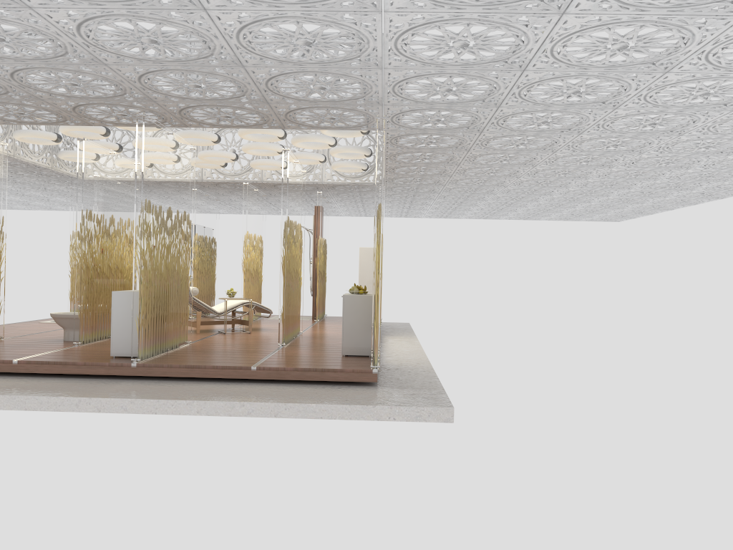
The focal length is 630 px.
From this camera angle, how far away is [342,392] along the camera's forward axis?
6.10m

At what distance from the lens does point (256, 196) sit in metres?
12.4

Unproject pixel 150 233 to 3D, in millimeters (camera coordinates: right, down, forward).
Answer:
(-2328, -444, 6847)

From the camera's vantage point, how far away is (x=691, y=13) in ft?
14.1

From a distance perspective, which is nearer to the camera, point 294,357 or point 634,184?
point 294,357

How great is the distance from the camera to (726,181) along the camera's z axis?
1144cm

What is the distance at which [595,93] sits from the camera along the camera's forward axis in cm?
623

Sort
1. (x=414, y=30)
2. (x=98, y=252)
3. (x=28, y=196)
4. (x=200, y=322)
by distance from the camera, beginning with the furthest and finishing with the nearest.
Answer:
(x=28, y=196)
(x=200, y=322)
(x=98, y=252)
(x=414, y=30)

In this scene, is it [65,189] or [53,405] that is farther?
[65,189]

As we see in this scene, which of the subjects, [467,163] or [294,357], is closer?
[294,357]

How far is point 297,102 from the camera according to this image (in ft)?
22.3

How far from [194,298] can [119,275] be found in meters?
1.21

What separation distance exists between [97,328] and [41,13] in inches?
189

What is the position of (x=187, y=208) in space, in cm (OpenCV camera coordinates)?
(-228, -85, 809)

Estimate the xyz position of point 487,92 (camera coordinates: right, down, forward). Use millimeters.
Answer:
(1184, -1796, 6233)

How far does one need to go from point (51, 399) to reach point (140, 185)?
2.36m

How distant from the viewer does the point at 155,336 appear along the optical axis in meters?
7.07

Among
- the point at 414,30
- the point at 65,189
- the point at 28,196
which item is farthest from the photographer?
the point at 28,196

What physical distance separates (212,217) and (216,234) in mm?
524

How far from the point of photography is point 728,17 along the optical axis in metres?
4.35

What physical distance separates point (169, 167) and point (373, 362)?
3267 millimetres

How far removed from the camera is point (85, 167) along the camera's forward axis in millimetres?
7971

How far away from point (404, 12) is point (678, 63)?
98.8 inches
